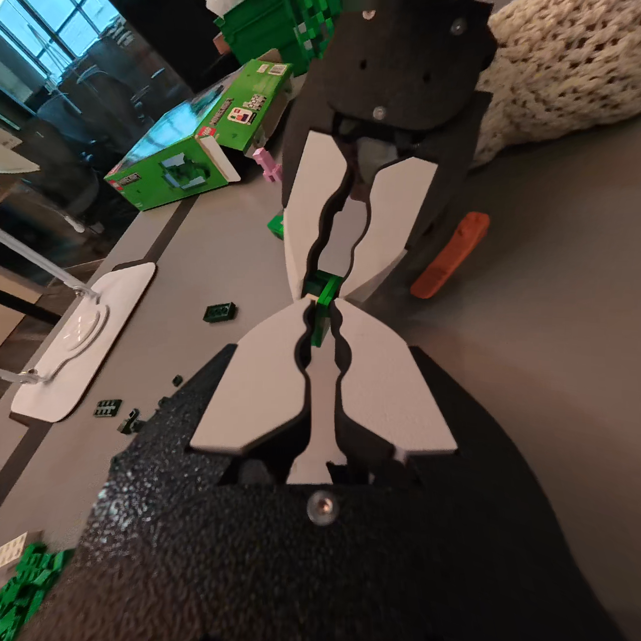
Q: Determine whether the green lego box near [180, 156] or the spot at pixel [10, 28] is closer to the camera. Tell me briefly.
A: Looks like the green lego box near [180, 156].
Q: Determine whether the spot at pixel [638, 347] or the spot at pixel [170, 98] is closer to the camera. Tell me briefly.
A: Looks like the spot at pixel [638, 347].
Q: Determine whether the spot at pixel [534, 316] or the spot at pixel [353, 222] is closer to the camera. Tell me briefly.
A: Looks like the spot at pixel [534, 316].
